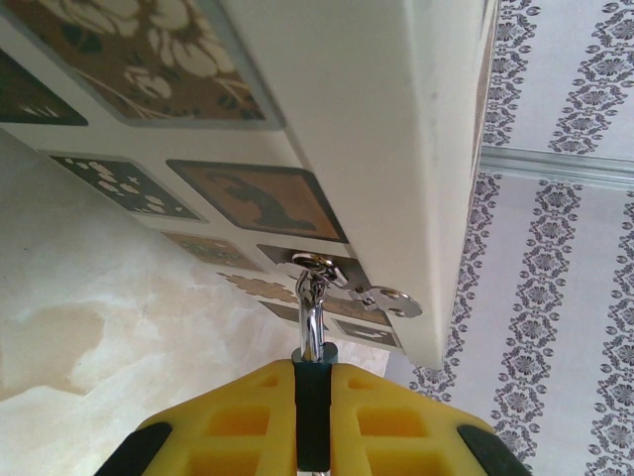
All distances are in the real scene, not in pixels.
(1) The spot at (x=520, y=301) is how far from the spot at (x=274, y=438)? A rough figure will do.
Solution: That's roughly 28 inches.
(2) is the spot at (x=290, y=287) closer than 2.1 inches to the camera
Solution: no
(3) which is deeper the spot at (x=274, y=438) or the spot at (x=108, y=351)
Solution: That's the spot at (x=108, y=351).
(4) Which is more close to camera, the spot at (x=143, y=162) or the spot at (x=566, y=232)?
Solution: The closer one is the spot at (x=143, y=162).
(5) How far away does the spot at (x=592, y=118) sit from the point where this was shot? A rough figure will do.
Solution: It's about 23 inches away.
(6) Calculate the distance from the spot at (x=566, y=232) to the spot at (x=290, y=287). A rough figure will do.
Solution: It's about 28 inches.
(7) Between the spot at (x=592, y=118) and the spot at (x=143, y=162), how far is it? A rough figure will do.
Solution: I get 28 inches.
